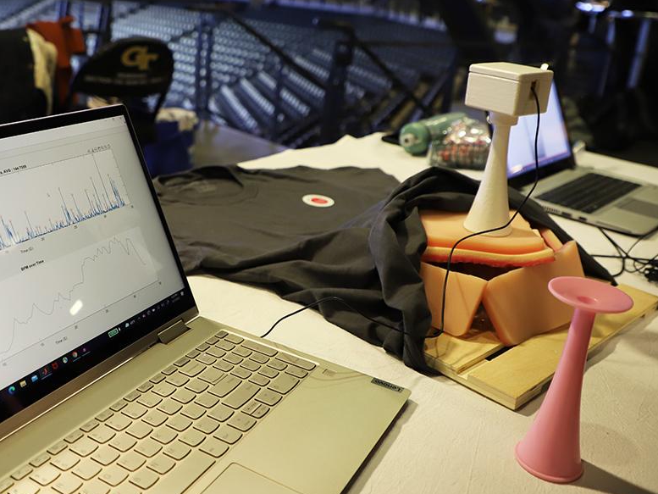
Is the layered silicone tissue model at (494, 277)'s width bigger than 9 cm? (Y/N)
Y
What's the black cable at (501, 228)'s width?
0.4 cm
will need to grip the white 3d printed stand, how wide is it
9.2 cm
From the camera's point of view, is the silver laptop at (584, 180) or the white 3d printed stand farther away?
the silver laptop
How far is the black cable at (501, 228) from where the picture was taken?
85.2 cm
